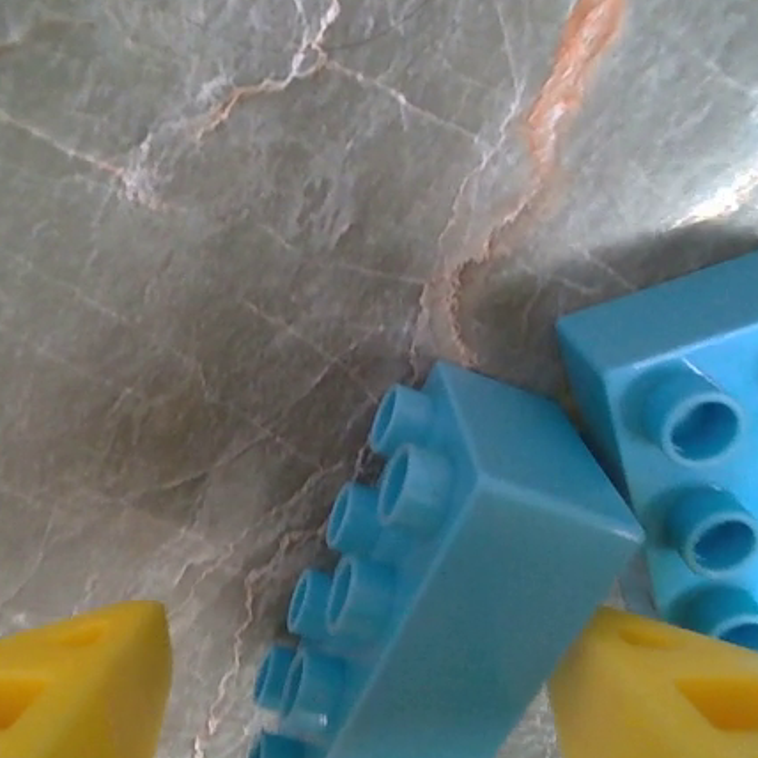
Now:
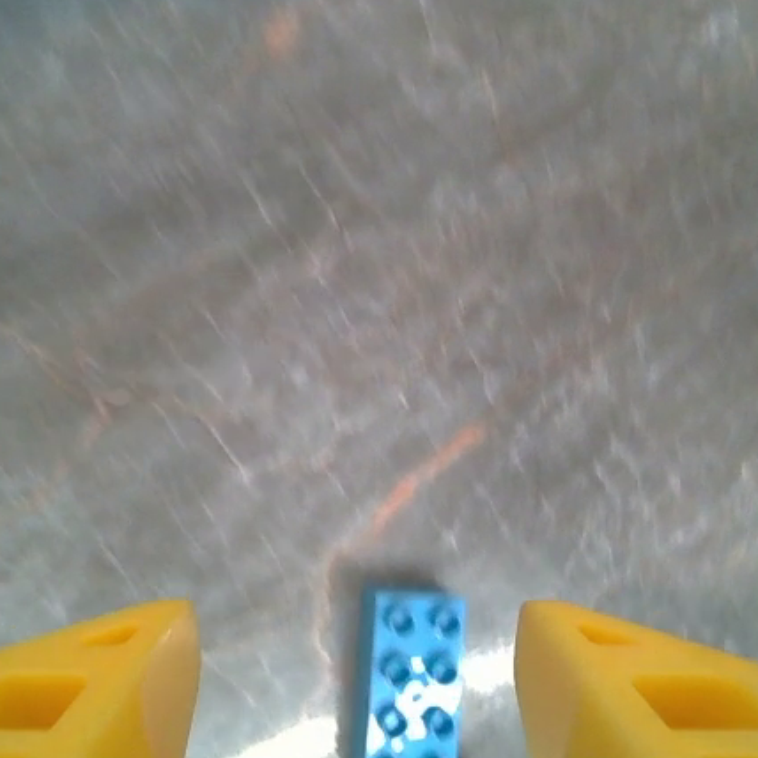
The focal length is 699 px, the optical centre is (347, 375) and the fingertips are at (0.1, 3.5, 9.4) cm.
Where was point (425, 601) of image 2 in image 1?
[752, 326]
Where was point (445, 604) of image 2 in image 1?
out of view
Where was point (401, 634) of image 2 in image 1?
[695, 453]
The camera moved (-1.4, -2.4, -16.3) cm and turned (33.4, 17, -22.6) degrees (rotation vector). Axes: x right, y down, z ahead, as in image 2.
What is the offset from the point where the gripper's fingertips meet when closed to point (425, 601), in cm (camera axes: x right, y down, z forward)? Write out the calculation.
In image 1: (752, 326)
Lens distortion: small
Corrected for the turn = (752, 326) rotated by (-33.4, -17, 22.6) degrees = (462, 881)
Disparity in y = 881 − 601 = 280 px
Pixels from centre = 881 − 375 = 506 px
Depth = (focal length × move down − pixels from centre × move ahead) ÷ disparity = (699 × (-2.4) − 506 × (-16.3)) ÷ 280 = (-1677.6 − (-8247.8)) ÷ 280 = 6570.2 ÷ 280 = 23.5 cm
Right of the camera = (x − centre x) × depth ÷ focal length = (425 − 347) × 23.5 ÷ 699 = 2.6 cm
Down from the camera = (y − centre y) × depth ÷ focal length = (601 − 375) × 23.5 ÷ 699 = 7.6 cm
Offset = (right, down, depth) − fingertips = (2.6, 7.6, 23.5) − (0.1, 3.5, 9.4) = (2.5, 4.1, 14.1) cm
Between the fingers? no
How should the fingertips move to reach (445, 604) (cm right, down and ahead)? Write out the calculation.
In image 1: out of view, so can't triangulate
Depth by eye ≈ 23.3 cm
Right of the camera = (x − centre x) × depth ÷ focal length = (445 − 347) × 23.3 ÷ 699 = 3.3 cm
Down from the camera = (y − centre y) × depth ÷ focal length = (604 − 375) × 23.3 ÷ 699 = 7.6 cm
Offset = (right, down, depth) − fingertips = (3.3, 7.6, 23.3) − (0.1, 3.5, 9.4) = (3.2, 4.1, 13.9) cm
Between the fingers? no
